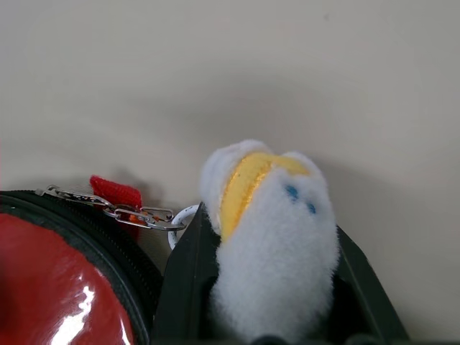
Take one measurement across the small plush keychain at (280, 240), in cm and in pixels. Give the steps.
Actual span ≈ 2.7 cm
Opposite edges: (220, 246), (336, 235)
Span in the image = √((336 − 220)² + (246 − 235)²) = 117 px
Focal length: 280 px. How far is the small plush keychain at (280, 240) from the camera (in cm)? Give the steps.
Distance from the camera = focal length × actual span / span in the image = 280 × 2.7 / 117 = 6.5 cm
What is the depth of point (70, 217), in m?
0.098
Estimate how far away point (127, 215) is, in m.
0.102
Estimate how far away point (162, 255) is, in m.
0.110
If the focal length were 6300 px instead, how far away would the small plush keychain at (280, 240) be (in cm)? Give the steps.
Distance from the camera = focal length × actual span / span in the image = 6300 × 2.7 / 117 = 145.4 cm
